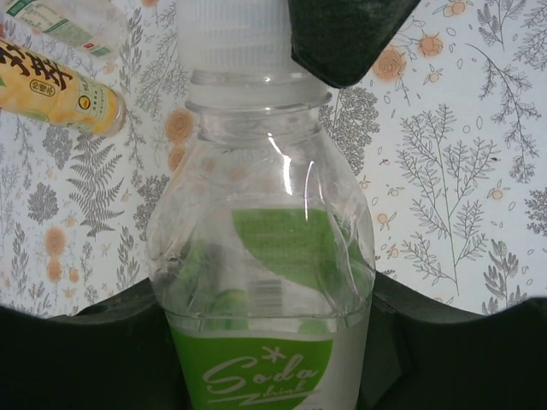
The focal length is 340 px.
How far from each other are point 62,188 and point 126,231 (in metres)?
0.128

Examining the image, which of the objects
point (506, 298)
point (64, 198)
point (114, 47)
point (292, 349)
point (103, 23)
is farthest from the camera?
point (64, 198)

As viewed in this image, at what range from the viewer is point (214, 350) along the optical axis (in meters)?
0.079

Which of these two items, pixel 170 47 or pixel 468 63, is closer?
pixel 468 63

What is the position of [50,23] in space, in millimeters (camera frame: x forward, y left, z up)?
(355, 235, 196)

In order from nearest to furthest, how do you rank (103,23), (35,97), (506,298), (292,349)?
(292,349) → (506,298) → (35,97) → (103,23)

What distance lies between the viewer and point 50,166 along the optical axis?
0.473 metres

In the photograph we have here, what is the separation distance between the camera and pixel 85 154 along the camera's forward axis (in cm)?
45.0

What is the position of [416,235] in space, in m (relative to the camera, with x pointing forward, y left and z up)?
(0.306, -0.134, -0.027)

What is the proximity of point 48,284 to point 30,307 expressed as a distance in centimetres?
5.1

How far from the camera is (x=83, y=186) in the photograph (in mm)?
450

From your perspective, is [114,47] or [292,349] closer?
[292,349]

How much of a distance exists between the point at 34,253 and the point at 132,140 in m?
0.234

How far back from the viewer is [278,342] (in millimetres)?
78

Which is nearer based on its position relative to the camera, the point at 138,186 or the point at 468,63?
the point at 468,63

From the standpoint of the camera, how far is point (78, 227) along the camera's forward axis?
0.452 meters

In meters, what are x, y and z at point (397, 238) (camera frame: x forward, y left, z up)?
(0.312, -0.118, -0.031)

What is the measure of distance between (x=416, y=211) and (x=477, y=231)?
0.170 feet

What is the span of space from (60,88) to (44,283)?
286 mm

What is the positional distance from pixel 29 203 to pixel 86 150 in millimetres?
133

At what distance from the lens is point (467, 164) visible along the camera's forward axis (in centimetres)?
29.3

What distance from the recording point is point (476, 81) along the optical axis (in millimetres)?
292

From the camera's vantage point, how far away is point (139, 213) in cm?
41.6
